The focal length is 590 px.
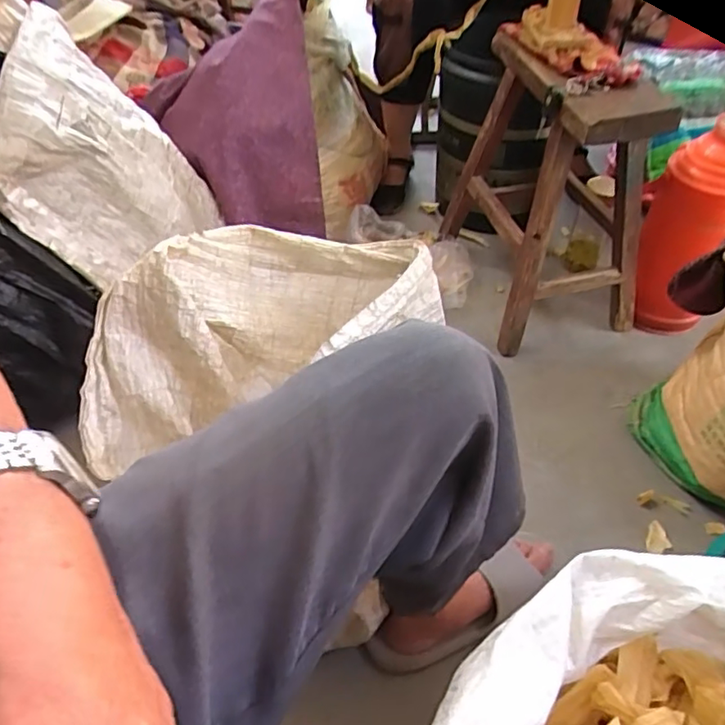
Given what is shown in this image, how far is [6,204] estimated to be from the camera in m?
0.751

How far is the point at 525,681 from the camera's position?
0.339m

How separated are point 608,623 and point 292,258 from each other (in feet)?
1.497

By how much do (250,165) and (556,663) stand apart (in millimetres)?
1008

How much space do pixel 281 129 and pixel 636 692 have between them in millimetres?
995

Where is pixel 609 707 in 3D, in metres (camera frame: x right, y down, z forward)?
(0.159, 0.222, 0.377)

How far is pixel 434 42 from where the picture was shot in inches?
47.58

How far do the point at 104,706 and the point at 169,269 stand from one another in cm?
41.7

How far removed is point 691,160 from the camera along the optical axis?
0.952 meters

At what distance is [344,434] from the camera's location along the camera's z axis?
0.356 meters

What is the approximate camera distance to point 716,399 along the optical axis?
0.771 metres

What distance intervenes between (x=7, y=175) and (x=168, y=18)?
1214 millimetres

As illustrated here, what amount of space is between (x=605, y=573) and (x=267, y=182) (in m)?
0.979

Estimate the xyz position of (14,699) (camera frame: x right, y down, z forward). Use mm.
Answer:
(-103, 99, 173)

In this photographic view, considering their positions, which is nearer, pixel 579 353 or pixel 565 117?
pixel 565 117

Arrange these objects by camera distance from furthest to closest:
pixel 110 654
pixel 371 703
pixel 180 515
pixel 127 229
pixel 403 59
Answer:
pixel 403 59
pixel 127 229
pixel 371 703
pixel 180 515
pixel 110 654

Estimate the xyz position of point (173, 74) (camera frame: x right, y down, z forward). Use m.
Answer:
(-0.461, -0.704, 1.433)

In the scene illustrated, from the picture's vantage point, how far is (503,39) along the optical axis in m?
1.044

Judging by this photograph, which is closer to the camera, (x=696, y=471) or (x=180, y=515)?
(x=180, y=515)

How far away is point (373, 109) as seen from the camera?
137.3 centimetres

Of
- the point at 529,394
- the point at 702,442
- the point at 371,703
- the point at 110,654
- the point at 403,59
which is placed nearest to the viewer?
the point at 110,654

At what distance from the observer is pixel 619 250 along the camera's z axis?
3.348 ft

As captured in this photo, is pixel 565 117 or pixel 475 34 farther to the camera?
pixel 475 34
